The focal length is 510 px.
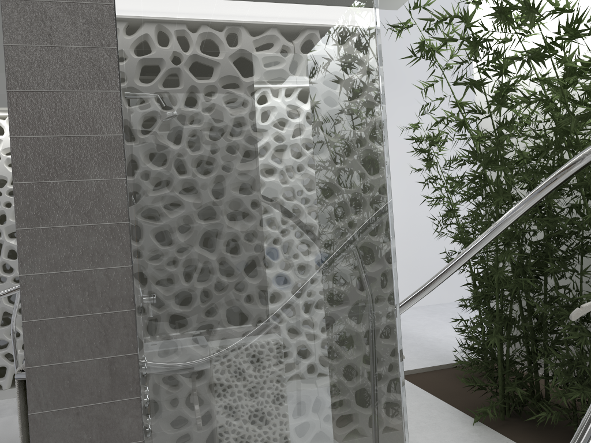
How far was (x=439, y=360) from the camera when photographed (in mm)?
5956

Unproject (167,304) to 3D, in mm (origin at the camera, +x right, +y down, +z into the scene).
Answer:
(-398, 258, 1585)

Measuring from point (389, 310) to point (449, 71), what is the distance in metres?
9.05

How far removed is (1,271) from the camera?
5.64m

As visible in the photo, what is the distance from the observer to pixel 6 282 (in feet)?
18.5

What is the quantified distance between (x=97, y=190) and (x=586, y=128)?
4140 millimetres

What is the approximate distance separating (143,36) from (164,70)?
0.12 m

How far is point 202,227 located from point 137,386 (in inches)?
20.5

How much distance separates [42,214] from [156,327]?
1.54 feet

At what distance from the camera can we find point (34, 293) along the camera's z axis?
148cm

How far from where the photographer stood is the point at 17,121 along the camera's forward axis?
58.2 inches

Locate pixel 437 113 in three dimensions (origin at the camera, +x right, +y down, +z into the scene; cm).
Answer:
(271, -205, 974)

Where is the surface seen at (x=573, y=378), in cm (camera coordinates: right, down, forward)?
(199, 112, 366)

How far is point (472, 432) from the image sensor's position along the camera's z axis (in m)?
3.96

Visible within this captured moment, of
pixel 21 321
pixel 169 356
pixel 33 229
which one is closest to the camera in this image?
pixel 33 229

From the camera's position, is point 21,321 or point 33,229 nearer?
point 33,229

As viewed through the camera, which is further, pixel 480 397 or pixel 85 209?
pixel 480 397

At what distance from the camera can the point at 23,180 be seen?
4.86 ft

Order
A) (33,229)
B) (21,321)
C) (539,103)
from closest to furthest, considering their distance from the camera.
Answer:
(33,229) < (539,103) < (21,321)

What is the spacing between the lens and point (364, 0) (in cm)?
179

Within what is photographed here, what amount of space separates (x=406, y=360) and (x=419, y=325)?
6.34 ft

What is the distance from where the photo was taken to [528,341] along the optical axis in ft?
15.0

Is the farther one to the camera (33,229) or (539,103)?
(539,103)
